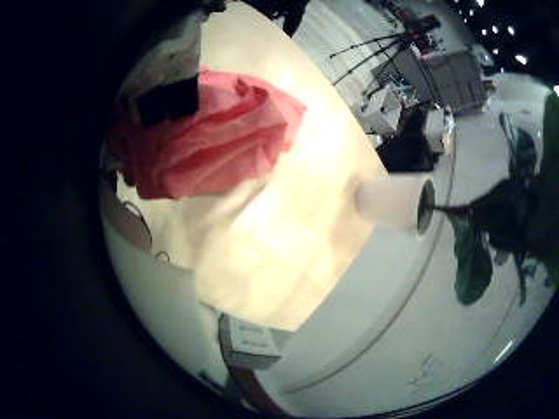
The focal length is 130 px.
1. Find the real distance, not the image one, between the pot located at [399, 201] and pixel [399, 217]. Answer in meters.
Roughly 0.040 m in a straight line.
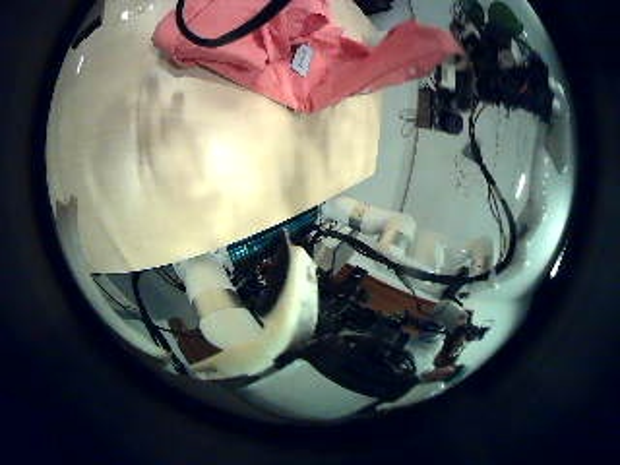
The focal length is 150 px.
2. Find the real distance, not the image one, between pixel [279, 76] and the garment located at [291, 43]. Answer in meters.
Roughly 0.075 m in a straight line.
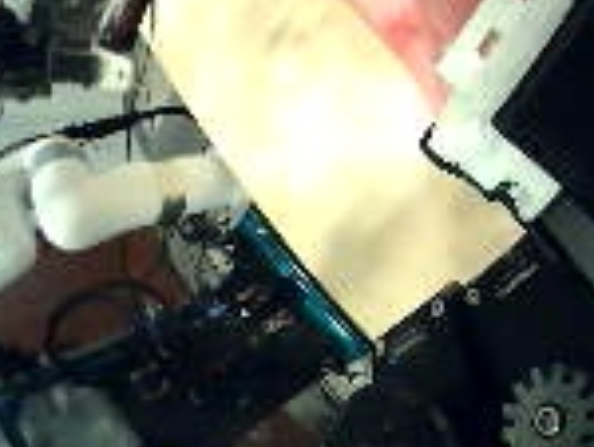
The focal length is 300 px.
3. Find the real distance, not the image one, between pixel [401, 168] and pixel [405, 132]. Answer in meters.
Roughly 0.040 m in a straight line.
